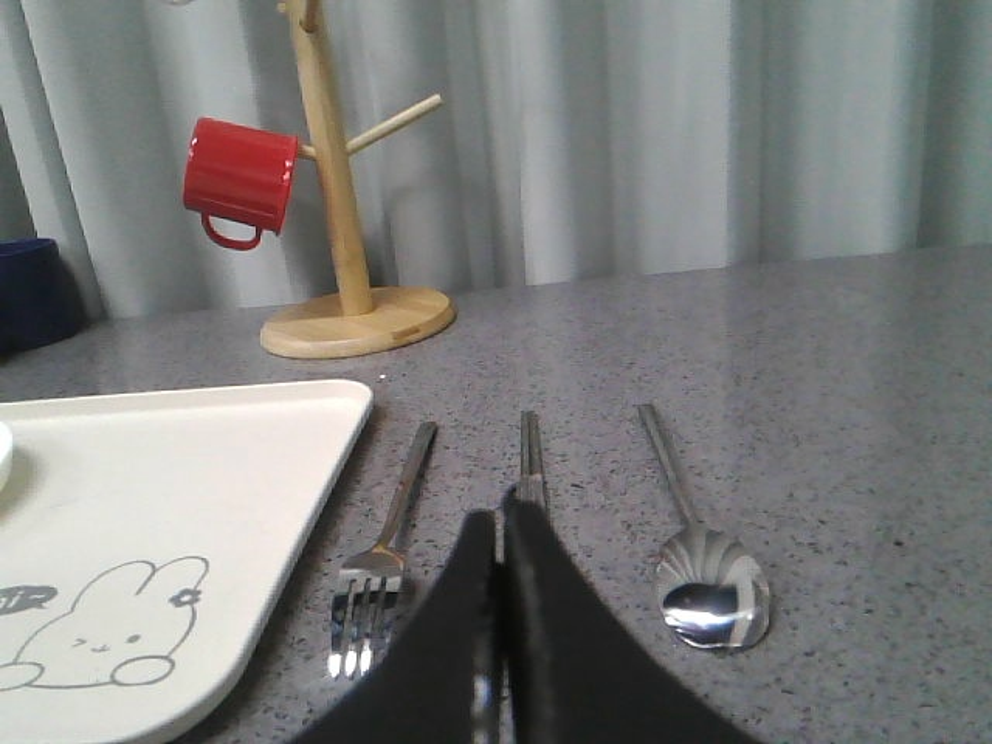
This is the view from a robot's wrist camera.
Operator: Are my fingertips within 8 cm of the oval-bowled spoon @ column 715, row 597?
Robot: No.
Operator: What is the separation between the fingertips and the white plate @ column 160, row 512 (centimeters)?
Robot: 28.6 cm.
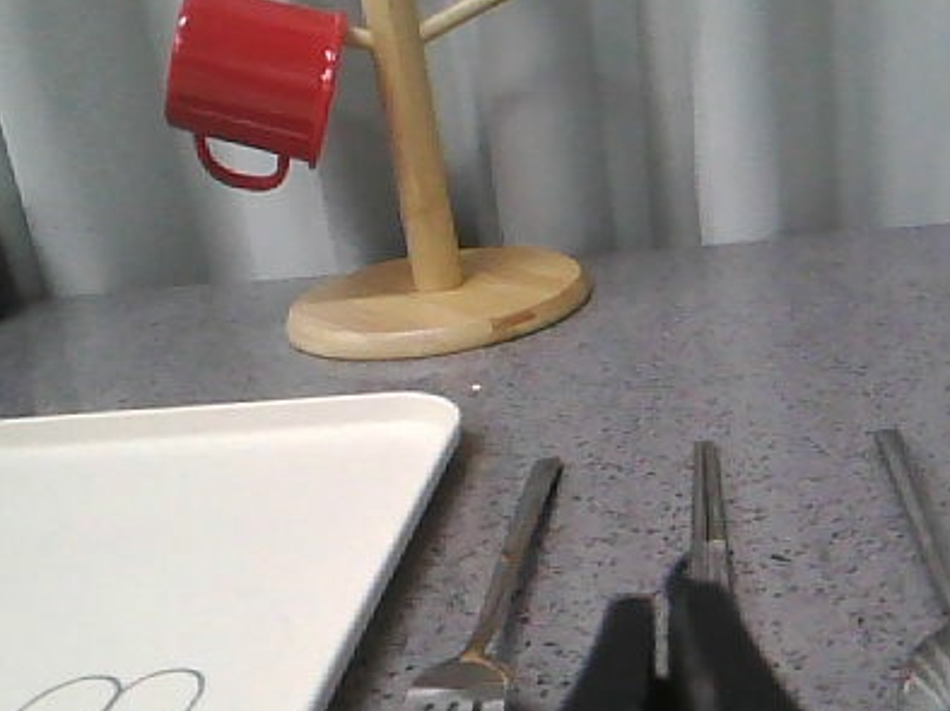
Operator: Are my fingertips within 60 cm of the white plate @ column 133, row 596?
Robot: Yes.
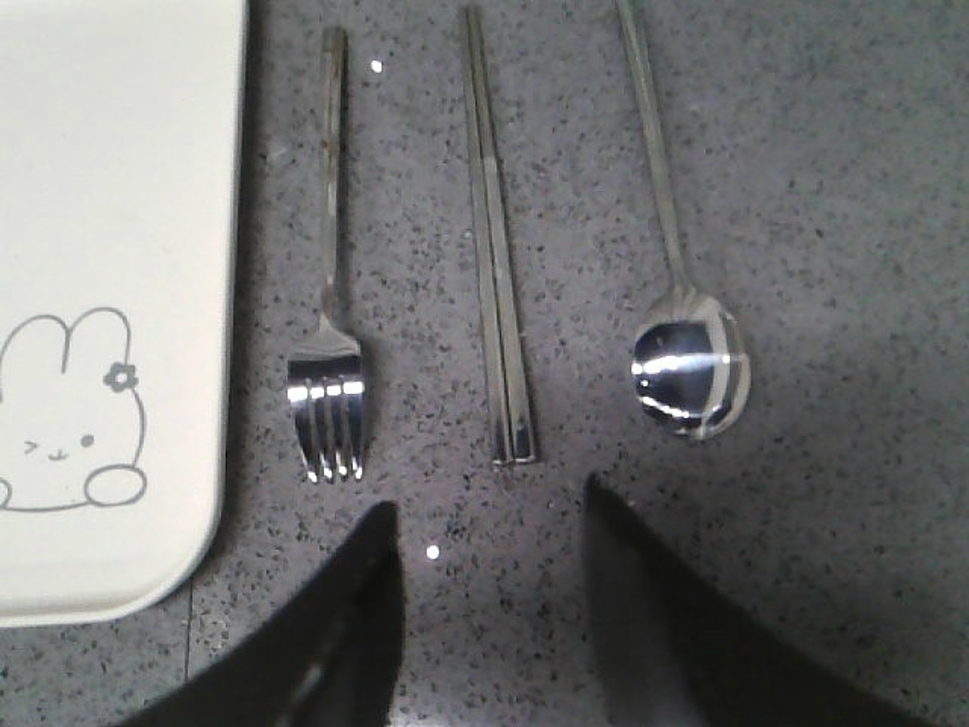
Operator: Are my fingertips within 30 cm of the oval-bowled spoon @ column 691, row 362?
Robot: Yes.
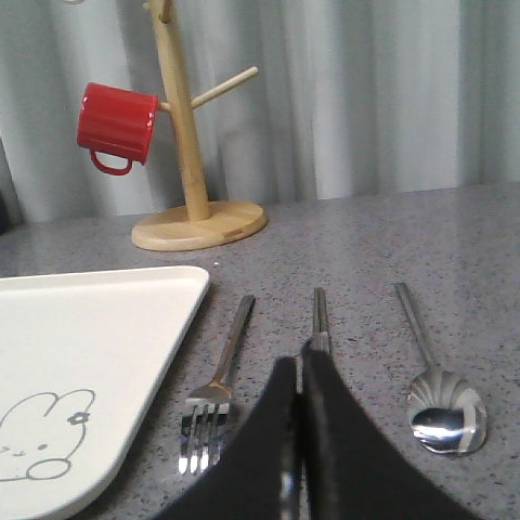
Operator: Are my fingertips within 10 cm of the oval-bowled spoon @ column 446, row 414?
Robot: No.
